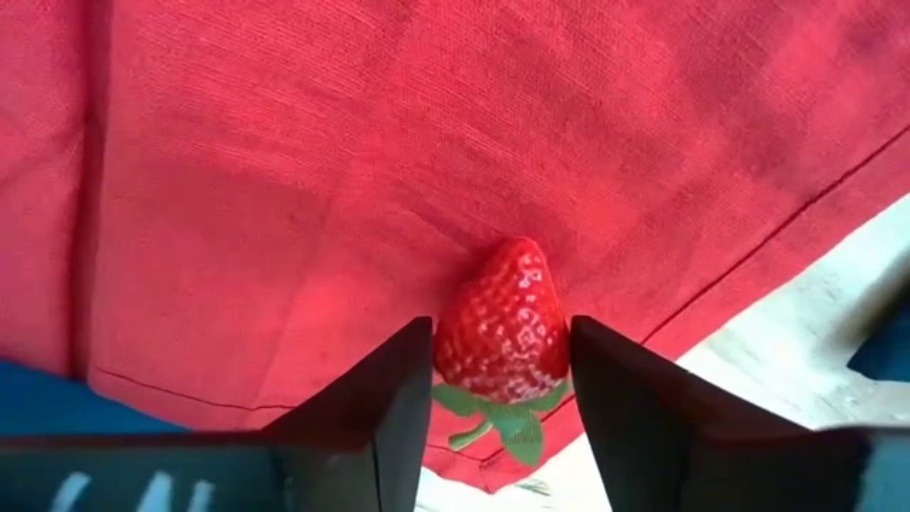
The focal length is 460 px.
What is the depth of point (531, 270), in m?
0.099
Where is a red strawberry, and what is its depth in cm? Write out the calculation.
Position in the image: (501, 350)
Opposite edges: (477, 276), (520, 401)
Span in pixels = √((520 - 477)² + (401 - 276)²) = 132 px
Real span ≈ 2.8 cm
Distance = focal length × real span / span in pixels = 460 × 2.8 / 132 = 9.8 cm
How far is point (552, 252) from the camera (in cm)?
10.6
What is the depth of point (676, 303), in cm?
11.5
